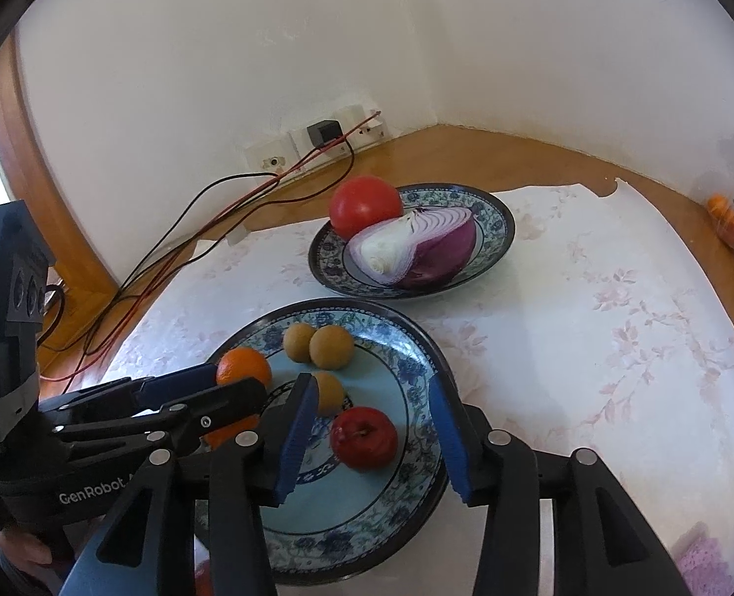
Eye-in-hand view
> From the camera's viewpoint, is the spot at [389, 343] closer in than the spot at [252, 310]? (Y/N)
Y.
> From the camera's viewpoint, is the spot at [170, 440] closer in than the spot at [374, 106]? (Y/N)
Y.
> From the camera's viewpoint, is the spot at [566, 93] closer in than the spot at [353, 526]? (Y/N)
N.
